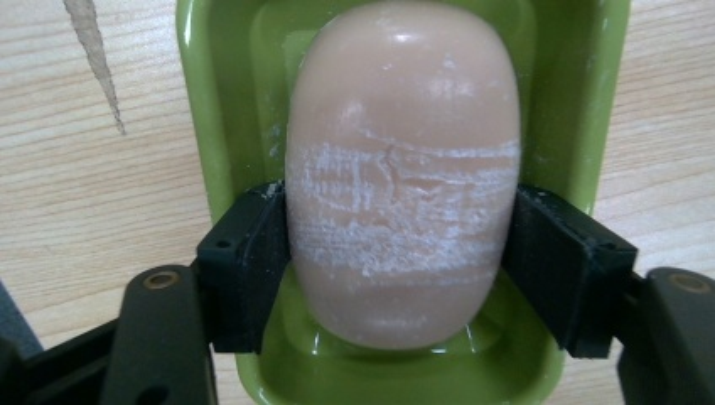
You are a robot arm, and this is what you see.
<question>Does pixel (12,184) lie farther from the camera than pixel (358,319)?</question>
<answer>Yes.</answer>
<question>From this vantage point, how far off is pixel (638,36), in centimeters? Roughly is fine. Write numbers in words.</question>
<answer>Eleven centimetres.</answer>
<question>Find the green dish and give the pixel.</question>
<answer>(220,108)</answer>
